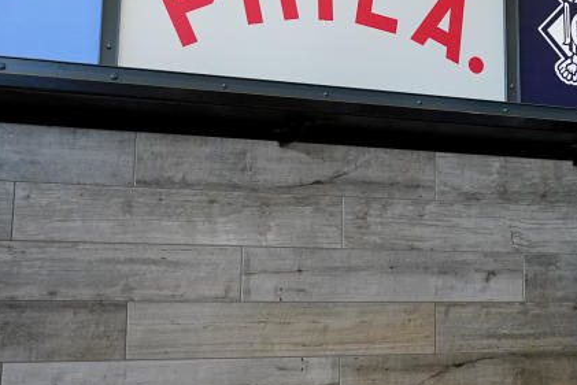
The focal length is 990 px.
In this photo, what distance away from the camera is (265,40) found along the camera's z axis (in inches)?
89.7

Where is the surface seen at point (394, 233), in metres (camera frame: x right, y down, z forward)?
(0.26, 0.10, 2.46)

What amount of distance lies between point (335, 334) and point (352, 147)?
456mm

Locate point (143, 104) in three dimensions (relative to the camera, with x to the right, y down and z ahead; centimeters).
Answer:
(-31, -19, 217)

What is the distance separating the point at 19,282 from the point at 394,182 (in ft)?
2.94

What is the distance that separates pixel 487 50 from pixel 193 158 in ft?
2.54

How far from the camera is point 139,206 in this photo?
228cm

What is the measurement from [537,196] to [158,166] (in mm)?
1006

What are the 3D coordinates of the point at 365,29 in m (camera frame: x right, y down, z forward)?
(0.18, -0.39, 2.35)

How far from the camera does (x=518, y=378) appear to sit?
2.51m

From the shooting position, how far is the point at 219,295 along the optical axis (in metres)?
2.30

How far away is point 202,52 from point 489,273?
3.04 feet

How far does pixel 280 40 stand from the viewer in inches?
90.2

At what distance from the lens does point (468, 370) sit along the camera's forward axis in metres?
2.47

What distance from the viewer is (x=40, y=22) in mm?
2143

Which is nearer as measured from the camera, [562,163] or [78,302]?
[78,302]

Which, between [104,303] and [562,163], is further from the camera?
[562,163]

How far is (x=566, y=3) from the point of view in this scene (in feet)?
8.34

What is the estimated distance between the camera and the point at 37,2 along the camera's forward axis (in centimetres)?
215

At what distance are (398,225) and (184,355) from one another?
1.98ft
